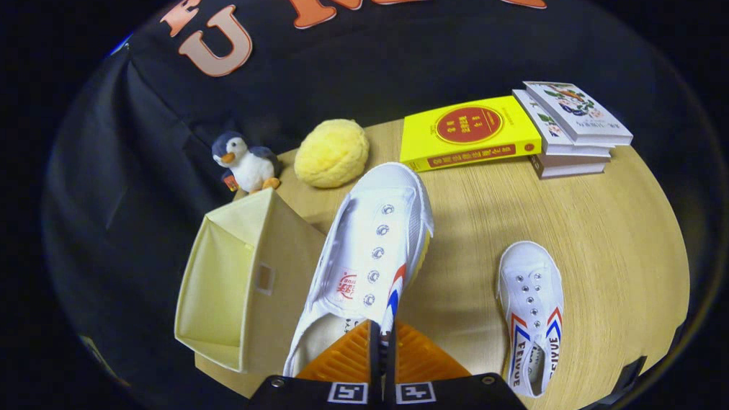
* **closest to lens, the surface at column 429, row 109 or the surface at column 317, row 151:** The surface at column 317, row 151
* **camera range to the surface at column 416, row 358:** 84mm
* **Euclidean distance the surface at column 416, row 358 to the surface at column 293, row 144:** 917mm
